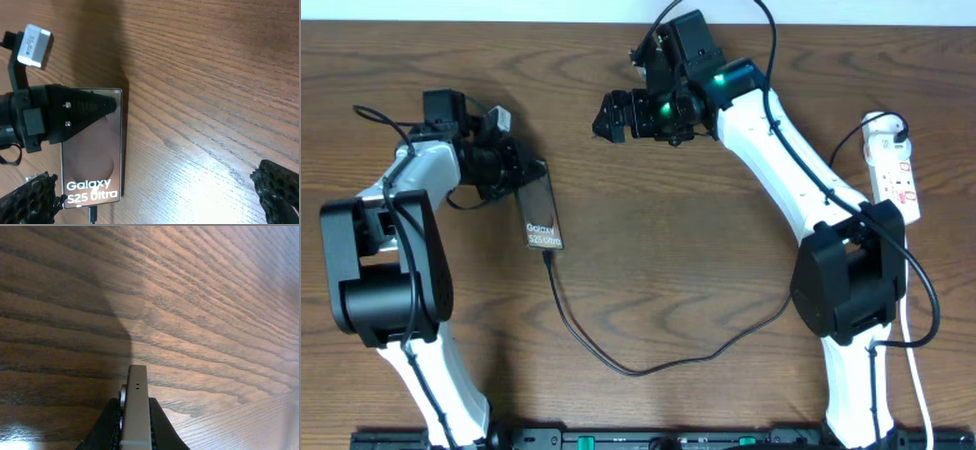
Q1. Camera distance of the phone @ (136, 391)?
(1) 3.3 inches (2) 1.7 inches
A1. 1

Q2. how far the phone @ (136, 391) from the point at (127, 306)
(1) 1.7 inches (2) 3.0 inches (3) 5.5 inches
A2. 1

Q3. What's the 3D distance the point at (22, 292) to the point at (81, 276)?
A3. 0.9 inches.

Q4. How far is the point at (179, 287) from where the picture was taken?
(1) 4.9 inches (2) 2.3 inches
A4. 1

Q5. The point at (179, 287) and the point at (224, 424): distance?
(1) 13.5 inches (2) 6.2 inches (3) 2.9 inches
A5. 2

Q6. How far away from the viewer does the point at (67, 257) sit?
(1) 3.1 inches (2) 13.3 inches (3) 5.0 inches (4) 8.1 inches
A6. 1

Q7. In terms of distance from the camera, does the point at (22, 292) exceed the point at (127, 306)?
(1) No (2) Yes
A7. 1

Q8. Out of the point at (292, 351) and the point at (81, 276), which is closer in?
(1) the point at (292, 351) (2) the point at (81, 276)
A8. 2

